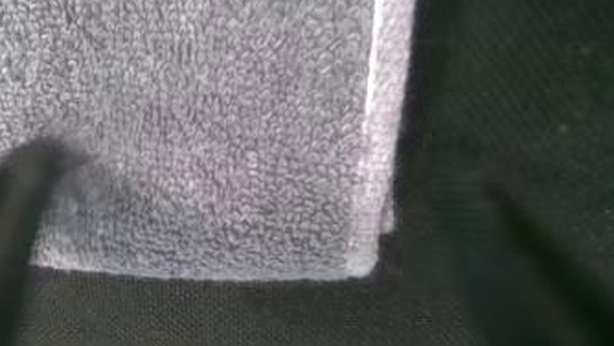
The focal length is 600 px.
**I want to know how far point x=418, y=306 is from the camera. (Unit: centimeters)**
The estimated depth of point x=418, y=306 from the camera is 15.6 centimeters.

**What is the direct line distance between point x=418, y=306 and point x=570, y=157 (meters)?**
The 3D distance between point x=418, y=306 and point x=570, y=157 comes to 0.049 meters.

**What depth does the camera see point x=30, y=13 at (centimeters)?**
In this image, the depth of point x=30, y=13 is roughly 10.5 centimeters.

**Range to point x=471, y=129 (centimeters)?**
Point x=471, y=129 is at a depth of 13.3 centimeters.

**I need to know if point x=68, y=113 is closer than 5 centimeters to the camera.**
No.

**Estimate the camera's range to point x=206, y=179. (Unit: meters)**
Looking through the camera, point x=206, y=179 is about 0.124 meters away.

